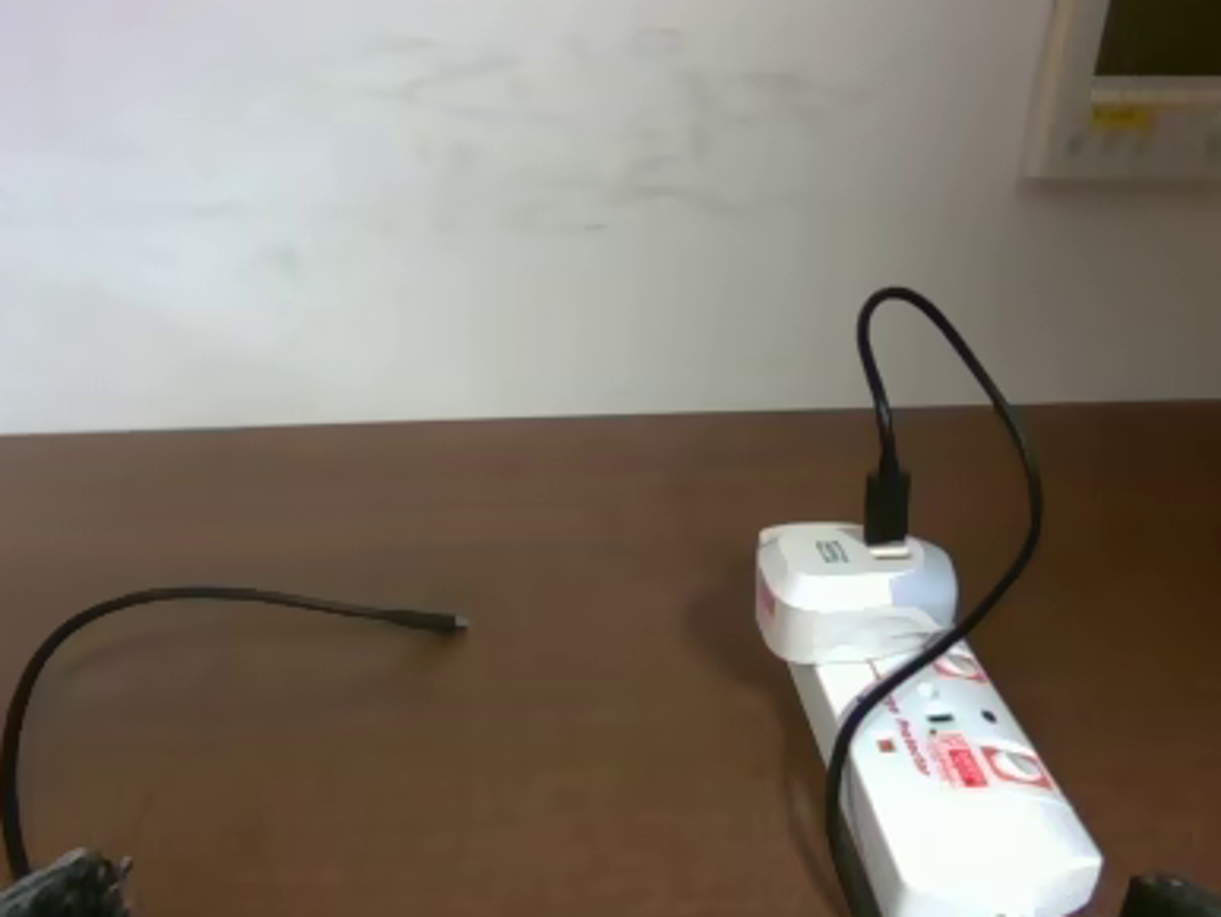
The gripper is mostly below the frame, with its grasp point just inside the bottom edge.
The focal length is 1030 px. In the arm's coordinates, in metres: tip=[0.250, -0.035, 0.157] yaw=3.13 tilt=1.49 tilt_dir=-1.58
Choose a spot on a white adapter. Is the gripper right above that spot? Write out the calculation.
White adapter: at (855, 583)
Spot straight below the gripper: below the picture
Offset right in the picture: about 0.078 m
Offset up in the picture: about 0.245 m
Picture right, in the arm's axes = (cos(yaw), sin(yaw)) = (cos(3.13), sin(3.13)) = (-1.000, 0.012)
Picture up, in the arm's axes = (-sin(yaw), cos(yaw)) = (-0.012, -1.000)
Move = offset right * picture right + offset up * picture up = 0.078 * (-1.000, 0.012) + 0.245 * (-0.012, -1.000) = (-0.081, -0.244) m
New position = tip + move = (0.250, -0.035) + (-0.081, -0.244) = (0.169, -0.279) m
Length of the move = sqrt((-0.081)^2 + (-0.244)^2) = 0.257 m
Lined up (within 0.02 m)? 0.257 >= 0.02, so no
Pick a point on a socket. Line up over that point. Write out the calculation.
Socket: at (969, 776)
Spot straight below the gripper: below the picture
Offset right in the picture: about 0.105 m
Offset up in the picture: about 0.178 m
Picture right, in the arm's axes = (cos(yaw), sin(yaw)) = (cos(3.13), sin(3.13)) = (-1.000, 0.012)
Picture up, in the arm's axes = (-sin(yaw), cos(yaw)) = (-0.012, -1.000)
Move = offset right * picture right + offset up * picture up = 0.105 * (-1.000, 0.012) + 0.178 * (-0.012, -1.000) = (-0.107, -0.177) m
New position = tip + move = (0.250, -0.035) + (-0.107, -0.177) = (0.143, -0.212) m
Length of the move = sqrt((-0.107)^2 + (-0.177)^2) = 0.207 m
Lined up before moving (within 0.02 m)? 0.207 >= 0.02, so no
